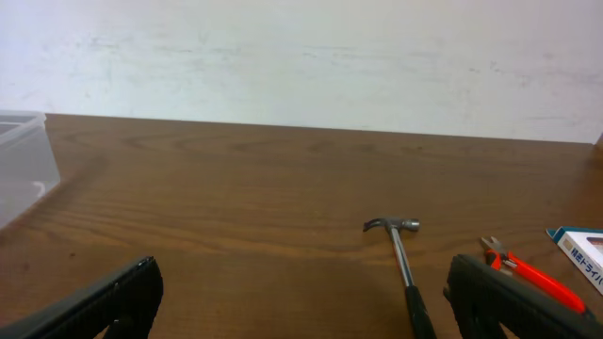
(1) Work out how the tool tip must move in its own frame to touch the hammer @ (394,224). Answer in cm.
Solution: The fingertips will meet the hammer @ (394,224) after a gripper-frame move of 11.1cm to the right, 13.8cm down and 22.8cm forward.
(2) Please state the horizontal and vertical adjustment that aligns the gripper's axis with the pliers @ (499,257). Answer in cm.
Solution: To center the pliers @ (499,257) on the tool axis, the gripper moves 20.7cm to the right and 14.3cm down.
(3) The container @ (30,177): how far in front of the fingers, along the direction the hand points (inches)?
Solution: About 9.8in, forward only.
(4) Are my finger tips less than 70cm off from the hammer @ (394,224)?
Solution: yes
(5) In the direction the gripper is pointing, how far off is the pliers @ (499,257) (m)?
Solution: 0.177m along the approach axis.
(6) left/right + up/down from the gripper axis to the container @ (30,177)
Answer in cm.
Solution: The in-plane displacement from the gripper axis to the container @ (30,177) amounts to 32.1cm to the left and 8.8cm down.
